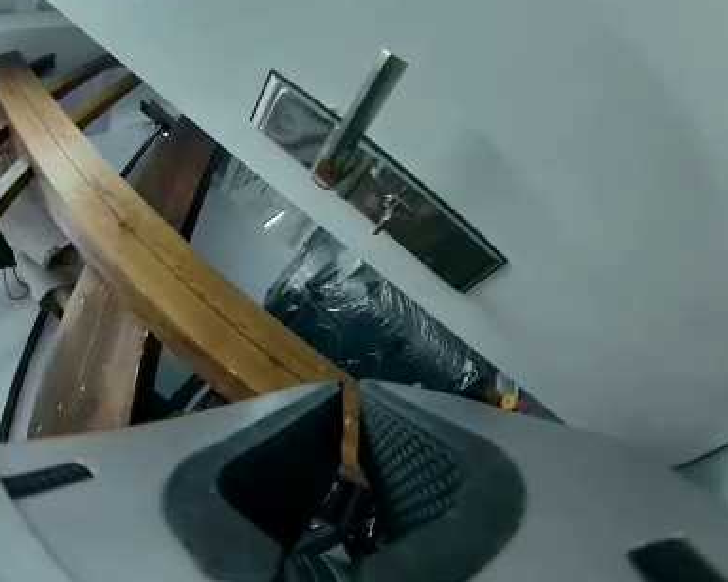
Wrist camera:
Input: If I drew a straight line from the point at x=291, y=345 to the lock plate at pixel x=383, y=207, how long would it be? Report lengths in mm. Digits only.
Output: 390
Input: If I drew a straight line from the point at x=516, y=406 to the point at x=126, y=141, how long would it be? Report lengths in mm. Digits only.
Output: 3899
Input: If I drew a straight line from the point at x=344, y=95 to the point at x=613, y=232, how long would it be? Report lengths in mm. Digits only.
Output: 313
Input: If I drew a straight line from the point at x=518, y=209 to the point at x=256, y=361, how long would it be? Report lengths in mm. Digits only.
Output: 496
